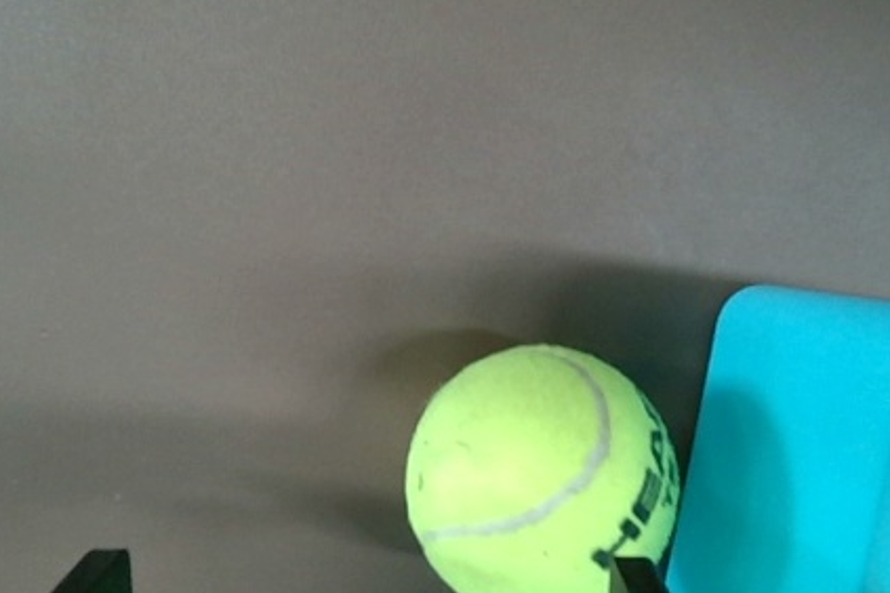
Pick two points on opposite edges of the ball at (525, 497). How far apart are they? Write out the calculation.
Actual span ≈ 6.2 cm
Edge pixels: (437, 575), (642, 394)
Span in the image = √((642 − 437)² + (575 − 394)²) = 273 px
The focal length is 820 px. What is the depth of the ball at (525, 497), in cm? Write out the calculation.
Depth = focal length × actual span / span in the image = 820 × 6.2 / 273 = 18.6 cm
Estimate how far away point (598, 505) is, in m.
0.171
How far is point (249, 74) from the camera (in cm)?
21.4
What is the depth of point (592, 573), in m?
0.172
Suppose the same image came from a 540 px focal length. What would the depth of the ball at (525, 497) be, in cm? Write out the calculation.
Depth = focal length × actual span / span in the image = 540 × 6.2 / 273 = 12.3 cm
